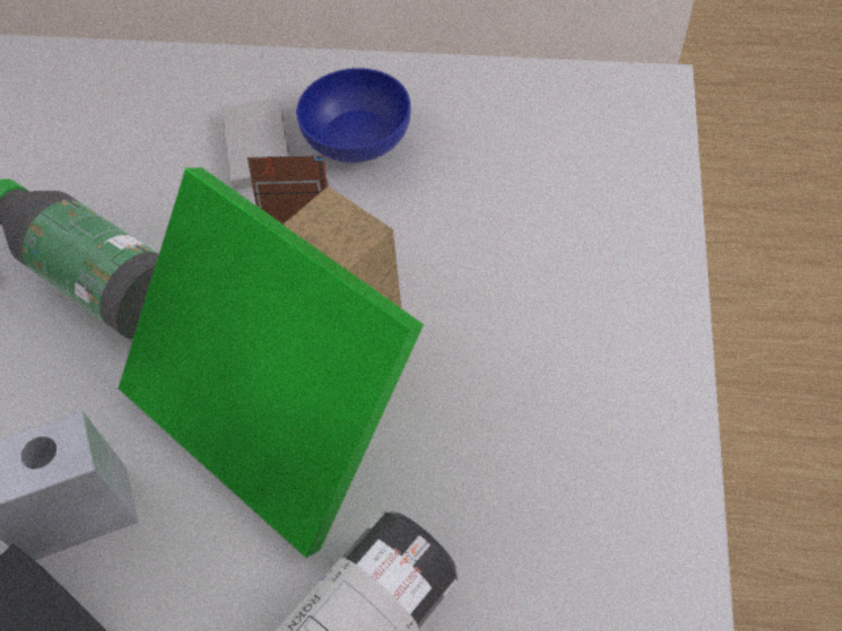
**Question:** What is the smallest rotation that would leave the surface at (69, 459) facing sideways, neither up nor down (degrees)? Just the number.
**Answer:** 90

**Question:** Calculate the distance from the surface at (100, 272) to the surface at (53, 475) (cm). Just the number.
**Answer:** 14.3

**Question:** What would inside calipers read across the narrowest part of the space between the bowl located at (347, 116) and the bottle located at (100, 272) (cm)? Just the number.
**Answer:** 13.4

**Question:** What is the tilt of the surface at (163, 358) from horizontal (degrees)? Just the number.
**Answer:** 51

